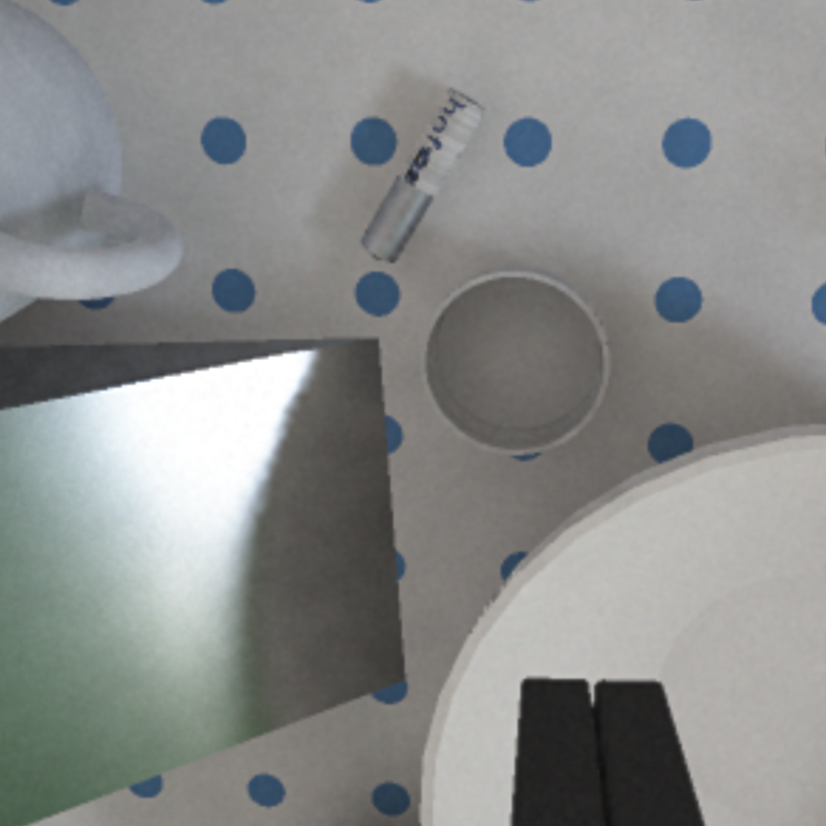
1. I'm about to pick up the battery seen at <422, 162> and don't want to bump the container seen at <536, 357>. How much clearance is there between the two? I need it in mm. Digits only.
16
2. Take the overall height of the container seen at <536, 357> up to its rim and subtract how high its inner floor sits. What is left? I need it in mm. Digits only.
15
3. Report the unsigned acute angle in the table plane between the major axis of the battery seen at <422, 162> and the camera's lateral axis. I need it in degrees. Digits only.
59
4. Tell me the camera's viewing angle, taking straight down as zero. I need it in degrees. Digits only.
20
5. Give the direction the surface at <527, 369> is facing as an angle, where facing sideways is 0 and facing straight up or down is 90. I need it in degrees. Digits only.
90
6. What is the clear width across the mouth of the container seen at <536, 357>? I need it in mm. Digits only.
44
